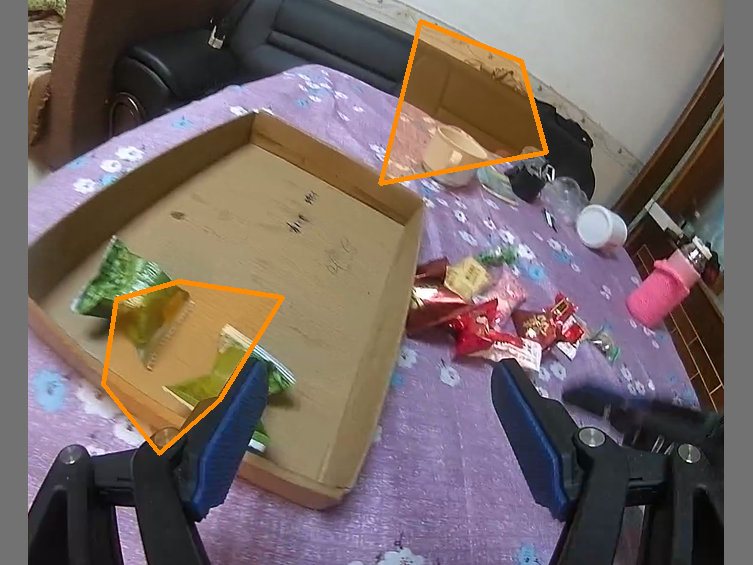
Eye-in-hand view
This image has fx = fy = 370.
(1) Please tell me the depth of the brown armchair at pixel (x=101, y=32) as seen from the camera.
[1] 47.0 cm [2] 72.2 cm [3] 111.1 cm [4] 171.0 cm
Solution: [2]
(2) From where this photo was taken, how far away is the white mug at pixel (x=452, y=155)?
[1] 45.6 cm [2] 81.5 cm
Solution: [1]
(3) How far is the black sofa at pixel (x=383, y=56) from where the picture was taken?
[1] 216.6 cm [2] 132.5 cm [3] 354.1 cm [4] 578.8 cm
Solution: [2]
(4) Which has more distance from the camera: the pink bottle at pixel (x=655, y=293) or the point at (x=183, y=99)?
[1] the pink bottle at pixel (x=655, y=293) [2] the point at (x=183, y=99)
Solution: [2]
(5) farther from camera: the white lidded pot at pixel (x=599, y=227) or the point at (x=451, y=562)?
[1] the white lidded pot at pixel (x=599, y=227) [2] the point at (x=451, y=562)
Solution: [1]
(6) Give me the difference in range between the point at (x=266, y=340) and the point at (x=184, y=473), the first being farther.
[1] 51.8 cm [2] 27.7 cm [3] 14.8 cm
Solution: [3]
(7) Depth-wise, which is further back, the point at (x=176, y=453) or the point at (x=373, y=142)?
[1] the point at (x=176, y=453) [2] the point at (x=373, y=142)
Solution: [2]
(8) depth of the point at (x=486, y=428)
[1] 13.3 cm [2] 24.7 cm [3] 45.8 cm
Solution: [2]
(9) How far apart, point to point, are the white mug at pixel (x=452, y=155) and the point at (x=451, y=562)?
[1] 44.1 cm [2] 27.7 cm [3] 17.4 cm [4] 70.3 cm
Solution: [1]
